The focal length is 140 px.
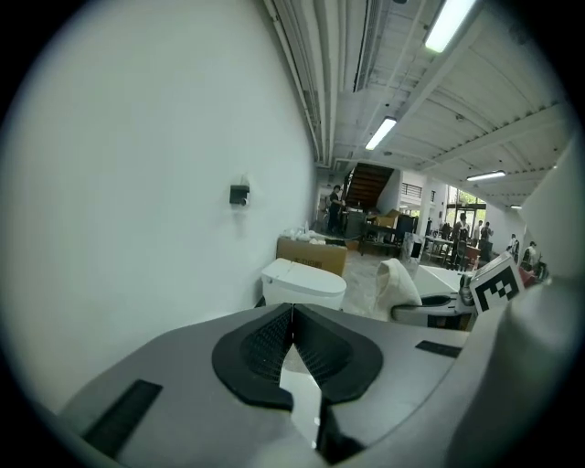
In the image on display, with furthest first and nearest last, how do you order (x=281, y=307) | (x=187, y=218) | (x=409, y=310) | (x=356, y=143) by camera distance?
(x=356, y=143) → (x=187, y=218) → (x=409, y=310) → (x=281, y=307)

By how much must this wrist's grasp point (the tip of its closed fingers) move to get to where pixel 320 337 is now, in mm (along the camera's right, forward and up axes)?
(9, -39, -9)

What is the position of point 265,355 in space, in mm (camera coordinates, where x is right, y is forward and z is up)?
(-17, 70, -76)

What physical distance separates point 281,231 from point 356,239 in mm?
3046

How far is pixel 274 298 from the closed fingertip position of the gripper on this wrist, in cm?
109.6

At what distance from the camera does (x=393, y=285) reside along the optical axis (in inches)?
6.89

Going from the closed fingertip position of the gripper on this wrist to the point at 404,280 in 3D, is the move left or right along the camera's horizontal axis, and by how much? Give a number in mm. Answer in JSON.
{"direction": "right", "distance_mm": 171}

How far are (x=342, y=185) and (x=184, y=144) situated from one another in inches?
202.63

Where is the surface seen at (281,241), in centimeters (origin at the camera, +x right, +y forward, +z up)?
(-12.2, 162.6, -8.9)

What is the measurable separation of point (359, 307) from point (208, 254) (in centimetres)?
167.1

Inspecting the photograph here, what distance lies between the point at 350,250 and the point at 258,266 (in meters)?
3.370

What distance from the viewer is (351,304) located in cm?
150.8

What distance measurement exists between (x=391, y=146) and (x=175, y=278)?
173.54 inches

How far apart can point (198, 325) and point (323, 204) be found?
5.032 m

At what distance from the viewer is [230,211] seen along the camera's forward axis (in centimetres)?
76.1

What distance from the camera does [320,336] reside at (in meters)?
0.071

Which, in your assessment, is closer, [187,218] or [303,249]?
[187,218]

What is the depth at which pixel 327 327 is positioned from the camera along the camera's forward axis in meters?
0.068

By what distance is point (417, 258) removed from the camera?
3.184 meters

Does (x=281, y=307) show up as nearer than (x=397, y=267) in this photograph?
Yes

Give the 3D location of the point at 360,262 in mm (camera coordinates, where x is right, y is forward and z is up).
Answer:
(1594, 2996, -666)

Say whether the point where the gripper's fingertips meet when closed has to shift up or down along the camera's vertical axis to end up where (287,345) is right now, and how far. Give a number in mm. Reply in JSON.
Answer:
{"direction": "down", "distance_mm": 40}

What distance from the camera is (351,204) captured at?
4.919 m

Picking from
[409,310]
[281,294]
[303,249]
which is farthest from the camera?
[303,249]

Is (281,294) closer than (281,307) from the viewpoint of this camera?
No

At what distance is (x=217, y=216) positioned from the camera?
0.658m

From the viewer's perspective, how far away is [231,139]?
63.7cm
